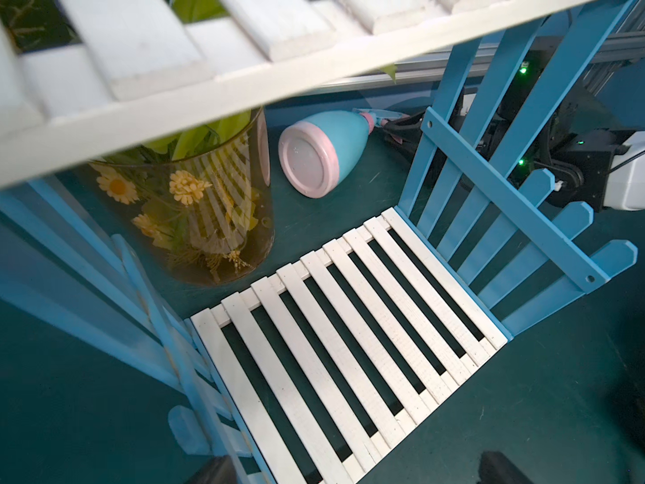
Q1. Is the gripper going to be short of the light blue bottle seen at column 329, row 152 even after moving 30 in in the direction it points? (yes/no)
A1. no

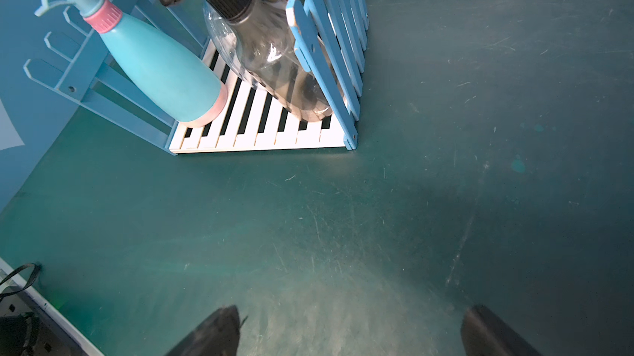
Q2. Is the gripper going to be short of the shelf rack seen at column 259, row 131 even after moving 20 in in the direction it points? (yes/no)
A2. no

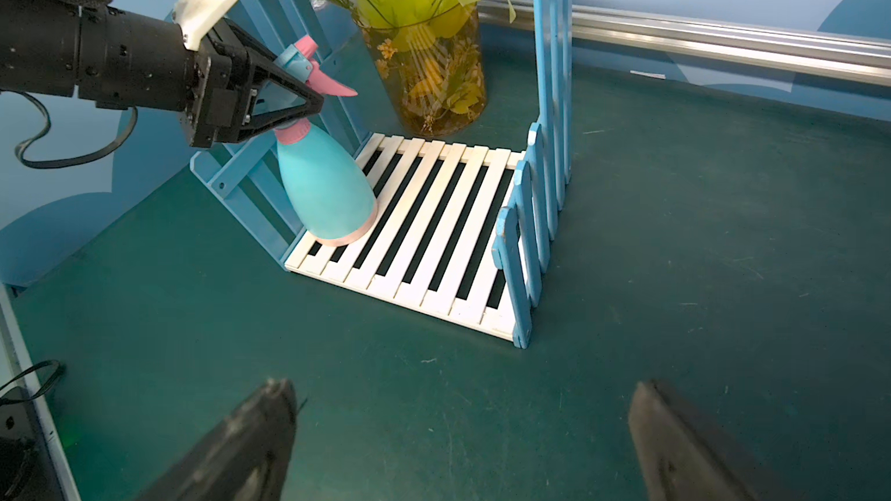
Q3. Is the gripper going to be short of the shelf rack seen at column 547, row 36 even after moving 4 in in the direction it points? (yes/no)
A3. yes

